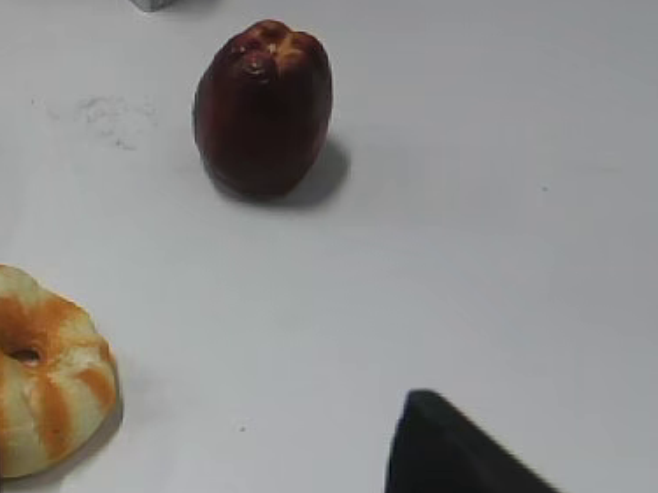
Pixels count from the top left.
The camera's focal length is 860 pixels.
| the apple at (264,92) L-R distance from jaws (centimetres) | 3.8 to the right |
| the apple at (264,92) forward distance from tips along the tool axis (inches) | 12.0 |
